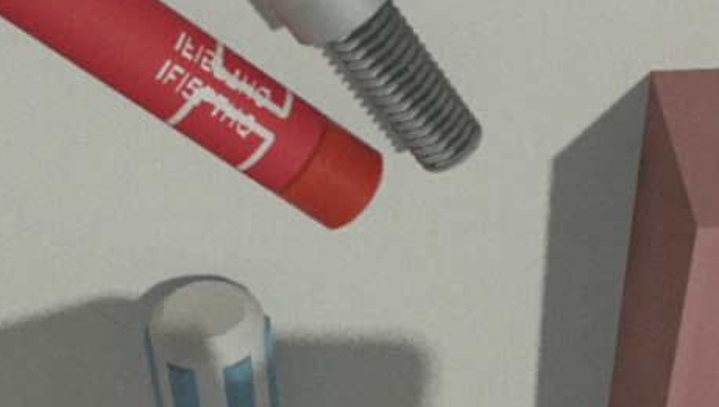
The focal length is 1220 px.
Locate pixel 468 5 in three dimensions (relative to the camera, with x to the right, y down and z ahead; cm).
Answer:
(1.7, -3.1, 19.4)

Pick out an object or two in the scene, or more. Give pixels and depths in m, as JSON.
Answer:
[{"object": "marker", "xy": [102, 25], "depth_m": 0.180}, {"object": "bolt", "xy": [370, 36], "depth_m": 0.181}]

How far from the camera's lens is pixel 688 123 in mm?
189

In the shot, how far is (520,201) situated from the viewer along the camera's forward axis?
0.22 m

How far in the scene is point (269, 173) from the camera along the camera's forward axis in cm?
19.6

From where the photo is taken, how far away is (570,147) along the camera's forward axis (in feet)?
0.69

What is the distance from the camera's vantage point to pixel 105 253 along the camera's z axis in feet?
0.75

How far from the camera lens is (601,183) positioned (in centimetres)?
21.6

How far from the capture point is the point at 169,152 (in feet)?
0.70

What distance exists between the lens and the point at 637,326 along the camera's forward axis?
0.714 ft
